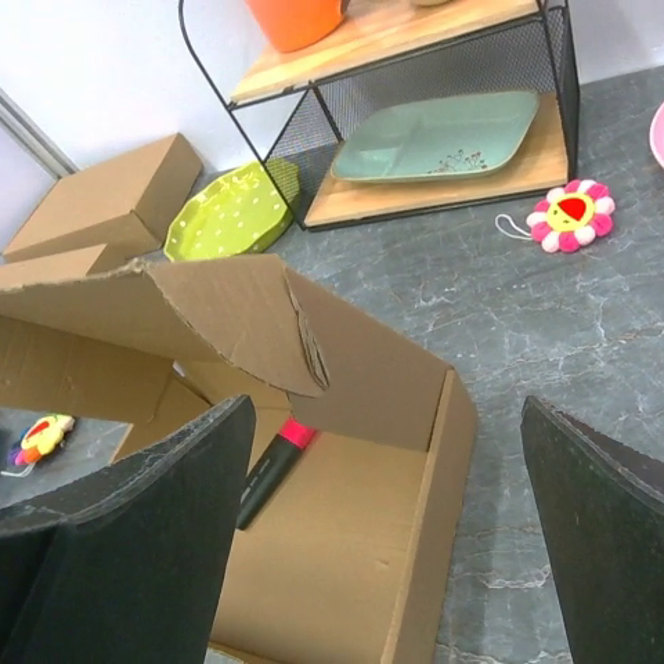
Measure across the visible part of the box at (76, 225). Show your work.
True size ≈ 29.1 cm
Endpoints: (3, 253), (193, 181)
Size in the image = √((193 − 3)² + (253 − 181)²) = 203 px
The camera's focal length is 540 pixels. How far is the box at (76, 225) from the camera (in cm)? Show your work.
Distance = focal length × true size ÷ size in the image = 540 × 29.1 ÷ 203 = 77.4 cm
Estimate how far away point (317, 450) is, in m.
0.423
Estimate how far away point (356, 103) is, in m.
0.670
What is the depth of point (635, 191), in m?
0.461
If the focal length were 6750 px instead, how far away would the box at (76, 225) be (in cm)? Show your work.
Distance = focal length × true size ÷ size in the image = 6750 × 29.1 ÷ 203 = 967.6 cm
